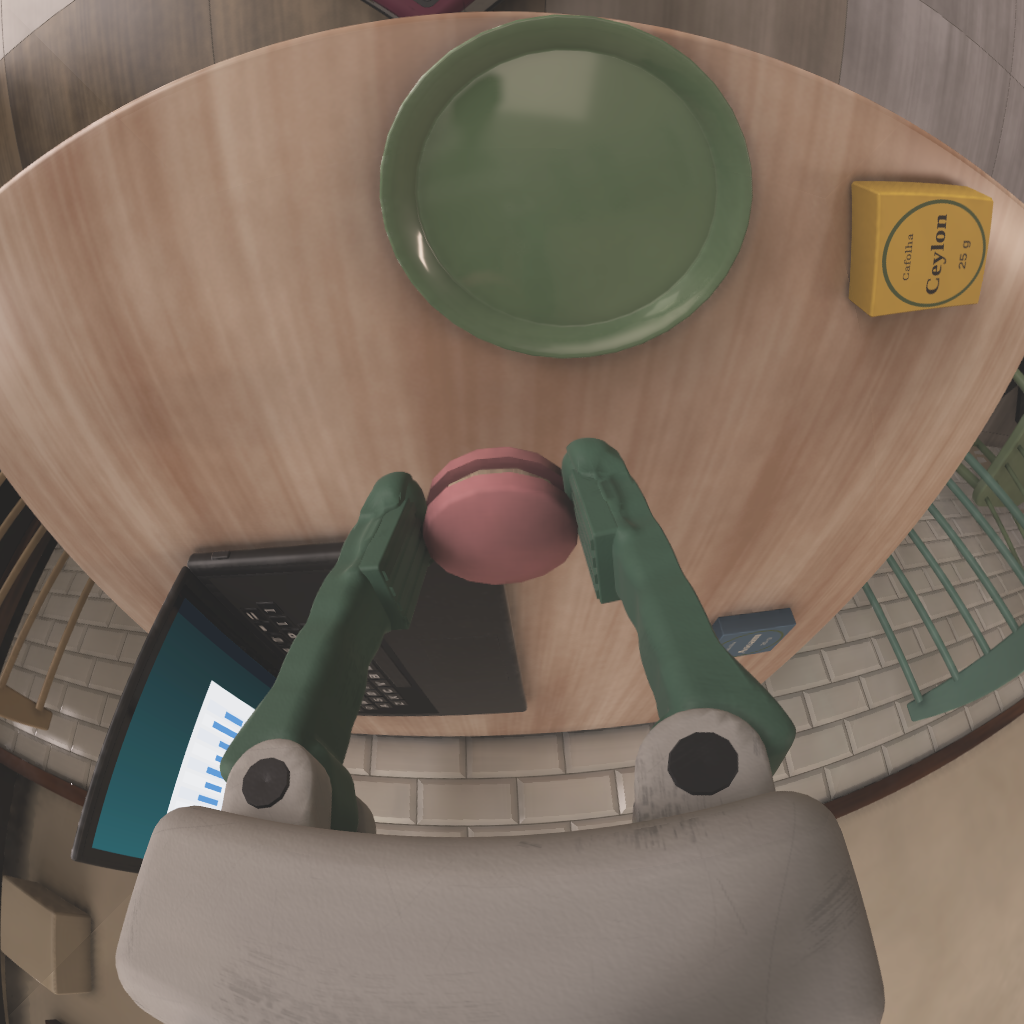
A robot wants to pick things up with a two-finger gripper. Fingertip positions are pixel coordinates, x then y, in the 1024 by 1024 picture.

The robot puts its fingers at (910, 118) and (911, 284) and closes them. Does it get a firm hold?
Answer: No

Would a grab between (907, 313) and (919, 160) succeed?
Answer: Yes

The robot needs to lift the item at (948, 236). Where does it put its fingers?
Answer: [[904, 156], [904, 315]]

